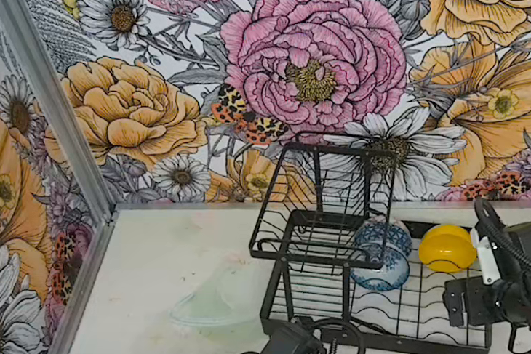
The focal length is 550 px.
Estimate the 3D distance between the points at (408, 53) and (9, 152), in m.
0.710
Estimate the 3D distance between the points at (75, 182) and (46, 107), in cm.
17.7
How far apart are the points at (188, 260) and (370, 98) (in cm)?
49.4
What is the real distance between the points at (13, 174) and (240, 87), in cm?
42.3
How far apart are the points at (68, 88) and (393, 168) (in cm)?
66.4
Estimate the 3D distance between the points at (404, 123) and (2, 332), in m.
0.815
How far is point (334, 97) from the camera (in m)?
1.070
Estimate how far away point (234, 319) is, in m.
1.061
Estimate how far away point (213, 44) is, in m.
0.985
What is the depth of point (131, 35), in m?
0.971
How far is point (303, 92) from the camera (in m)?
1.059
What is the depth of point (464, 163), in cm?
119.1
